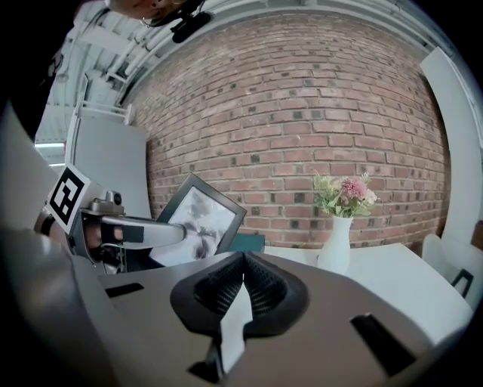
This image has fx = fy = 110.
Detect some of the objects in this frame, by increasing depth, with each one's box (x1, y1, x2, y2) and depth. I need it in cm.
- white vase: [317, 215, 352, 274], 26.5 cm
- teal box: [227, 234, 265, 252], 44.7 cm

